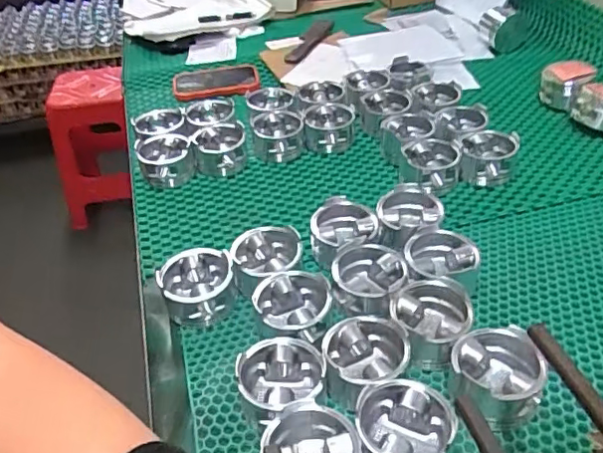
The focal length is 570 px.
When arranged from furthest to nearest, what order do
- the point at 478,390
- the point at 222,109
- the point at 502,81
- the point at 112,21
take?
the point at 112,21 → the point at 502,81 → the point at 222,109 → the point at 478,390

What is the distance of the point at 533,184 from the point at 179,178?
501 millimetres

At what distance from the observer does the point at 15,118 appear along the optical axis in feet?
7.420

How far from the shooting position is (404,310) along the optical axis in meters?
0.571

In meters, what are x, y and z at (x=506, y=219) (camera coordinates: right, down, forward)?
(0.268, -0.009, 0.744)

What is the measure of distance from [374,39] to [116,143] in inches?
49.75

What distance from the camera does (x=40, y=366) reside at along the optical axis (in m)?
0.283

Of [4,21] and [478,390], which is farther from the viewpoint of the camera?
[4,21]

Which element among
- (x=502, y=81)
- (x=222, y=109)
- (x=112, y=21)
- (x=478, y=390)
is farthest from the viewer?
(x=112, y=21)

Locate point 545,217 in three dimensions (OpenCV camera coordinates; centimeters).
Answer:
(32.0, -1.2, 74.9)

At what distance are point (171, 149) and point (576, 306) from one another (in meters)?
0.577

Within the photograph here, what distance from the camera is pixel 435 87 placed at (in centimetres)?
96.7

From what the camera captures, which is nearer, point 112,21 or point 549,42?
point 549,42

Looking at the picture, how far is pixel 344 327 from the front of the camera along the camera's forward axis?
54.9 centimetres

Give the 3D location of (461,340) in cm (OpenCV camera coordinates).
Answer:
(14.7, 10.6, 52.5)

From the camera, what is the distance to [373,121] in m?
0.903

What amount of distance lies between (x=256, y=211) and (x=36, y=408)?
53.4 cm

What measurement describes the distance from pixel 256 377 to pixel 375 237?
223mm

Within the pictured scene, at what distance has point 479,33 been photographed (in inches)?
47.29

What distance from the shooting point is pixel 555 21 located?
1.120 meters

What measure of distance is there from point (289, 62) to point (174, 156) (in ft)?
1.270

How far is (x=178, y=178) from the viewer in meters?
0.820

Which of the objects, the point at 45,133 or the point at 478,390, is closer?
the point at 478,390
